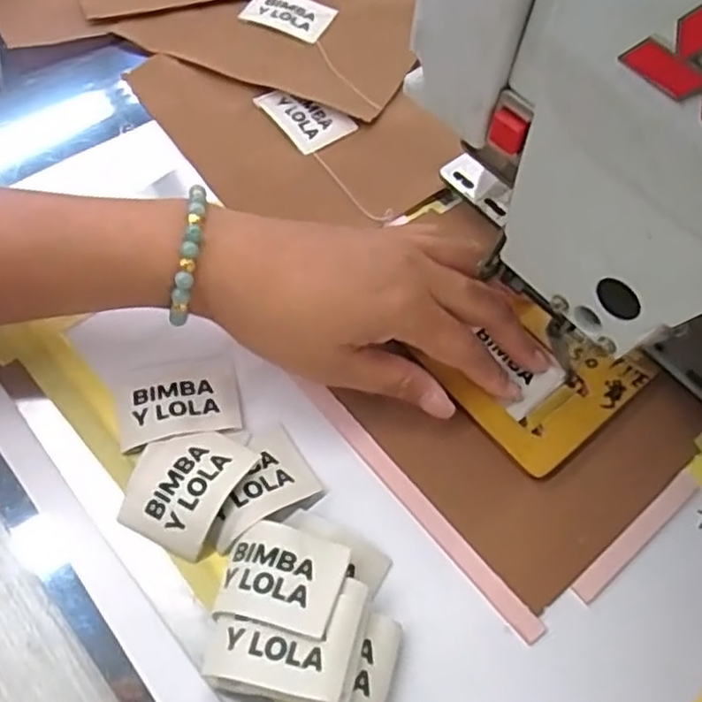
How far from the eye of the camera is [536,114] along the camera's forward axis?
23.3cm

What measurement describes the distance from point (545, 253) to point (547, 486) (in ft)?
0.387

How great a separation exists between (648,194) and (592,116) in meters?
0.029

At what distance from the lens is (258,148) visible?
1.373 ft

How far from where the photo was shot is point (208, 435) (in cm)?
32.1

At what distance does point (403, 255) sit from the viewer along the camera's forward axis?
0.315m

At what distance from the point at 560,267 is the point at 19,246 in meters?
0.212

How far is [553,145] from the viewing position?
234 millimetres

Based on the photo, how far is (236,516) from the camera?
0.992 feet

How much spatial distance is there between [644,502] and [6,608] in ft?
0.959

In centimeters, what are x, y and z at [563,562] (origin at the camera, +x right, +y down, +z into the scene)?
(9.5, 9.5, 31.2)

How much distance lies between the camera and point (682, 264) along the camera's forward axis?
0.216m

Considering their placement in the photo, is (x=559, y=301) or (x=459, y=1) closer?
(x=459, y=1)

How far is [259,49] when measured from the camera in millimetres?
471

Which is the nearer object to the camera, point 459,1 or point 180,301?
point 459,1

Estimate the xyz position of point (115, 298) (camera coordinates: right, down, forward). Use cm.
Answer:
(-10.1, -2.3, 30.0)

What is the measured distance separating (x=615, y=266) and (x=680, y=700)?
182 millimetres

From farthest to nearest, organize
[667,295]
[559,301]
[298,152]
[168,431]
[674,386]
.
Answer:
[298,152] > [674,386] > [168,431] > [559,301] > [667,295]

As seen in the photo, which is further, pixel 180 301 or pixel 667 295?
pixel 180 301

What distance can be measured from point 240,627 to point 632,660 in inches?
6.43

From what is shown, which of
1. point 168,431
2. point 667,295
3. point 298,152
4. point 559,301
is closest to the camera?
point 667,295

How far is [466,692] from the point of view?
0.931ft

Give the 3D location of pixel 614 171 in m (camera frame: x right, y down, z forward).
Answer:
(0.082, -0.056, 0.218)
